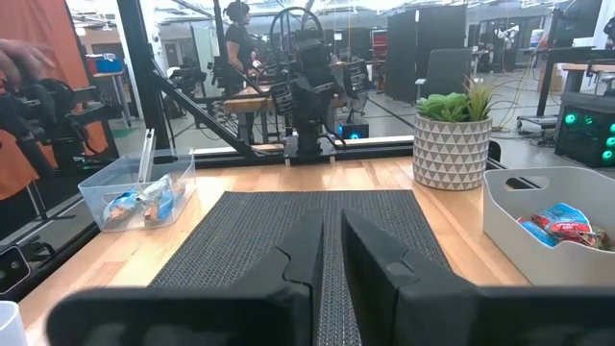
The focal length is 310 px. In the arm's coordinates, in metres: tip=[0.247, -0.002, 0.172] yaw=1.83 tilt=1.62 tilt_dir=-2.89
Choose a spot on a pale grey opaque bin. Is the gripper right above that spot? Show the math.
Pale grey opaque bin: pixel (571, 263)
Going straight down, the gripper lands: below the image
Gap right in the image ~ 0.218 m
Gap up in the image ~ 0.140 m
Image right, in the arm's axes = (cos(yaw), sin(yaw)) = (cos(1.83), sin(1.83)) = (-0.256, 0.967)
Image up, in the arm's axes = (-sin(yaw), cos(yaw)) = (-0.967, -0.256)
Move = gap right * image right + gap up * image up = 0.218 * (-0.256, 0.967) + 0.140 * (-0.967, -0.256) = (-0.191, 0.175) m
Goal = tip + move = (0.247, -0.002) + (-0.191, 0.175) = (0.056, 0.173) m
Length of the move = sqrt((-0.191)**2 + 0.175**2) = 0.259 m
Lined up (within 0.02 m)? 0.259 >= 0.02, so no
